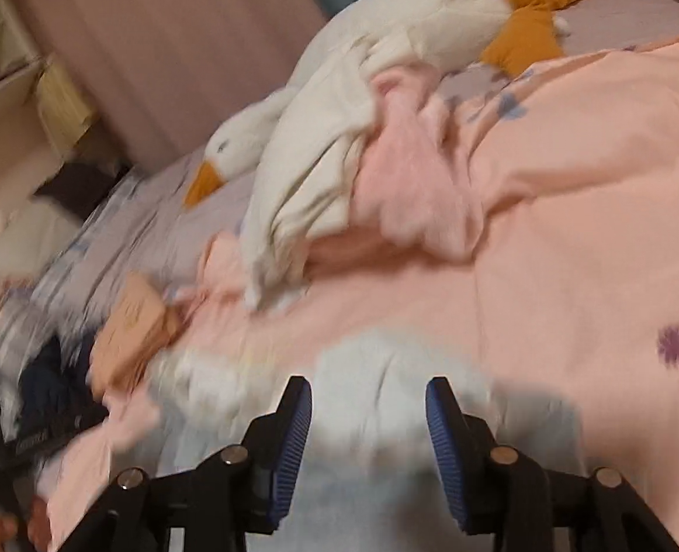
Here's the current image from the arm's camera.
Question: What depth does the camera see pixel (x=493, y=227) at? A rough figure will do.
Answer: 30 centimeters.

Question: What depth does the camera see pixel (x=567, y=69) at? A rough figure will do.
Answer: 28 centimeters.

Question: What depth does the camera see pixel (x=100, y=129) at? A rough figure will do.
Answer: 127 centimeters.

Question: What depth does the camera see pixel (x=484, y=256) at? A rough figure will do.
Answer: 28 centimeters.

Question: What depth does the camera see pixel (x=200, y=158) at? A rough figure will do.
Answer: 113 centimeters.

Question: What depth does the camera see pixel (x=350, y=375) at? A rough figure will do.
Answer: 27 centimeters.

